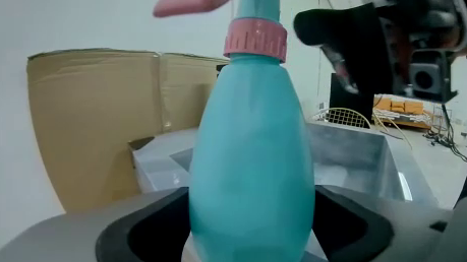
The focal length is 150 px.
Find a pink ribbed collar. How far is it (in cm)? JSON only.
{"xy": [254, 39], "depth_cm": 7.3}
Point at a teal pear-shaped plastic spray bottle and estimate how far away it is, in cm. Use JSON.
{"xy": [250, 158], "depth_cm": 6.8}
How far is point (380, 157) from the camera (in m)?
0.349
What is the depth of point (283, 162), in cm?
7.1
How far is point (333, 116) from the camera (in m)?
1.335
